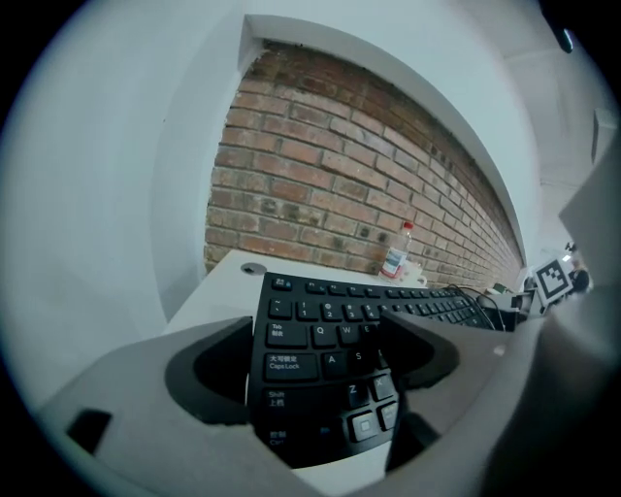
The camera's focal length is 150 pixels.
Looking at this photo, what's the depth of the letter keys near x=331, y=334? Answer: 3.8 in
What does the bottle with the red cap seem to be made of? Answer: Clear plastic
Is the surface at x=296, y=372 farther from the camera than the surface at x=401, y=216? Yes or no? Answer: no
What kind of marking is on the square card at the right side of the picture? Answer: It has a black and white blocky pattern, like a printed square code marker.
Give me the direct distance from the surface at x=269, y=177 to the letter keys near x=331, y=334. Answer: 15.9 in
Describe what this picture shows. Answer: A gripper's two dark-tipped fingers reach over a black keyboard on a white table, with a bottle behind it and a brick wall in the background.
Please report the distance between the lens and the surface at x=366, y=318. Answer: 4.3 in
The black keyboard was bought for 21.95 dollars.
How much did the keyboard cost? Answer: 21.95 dollars
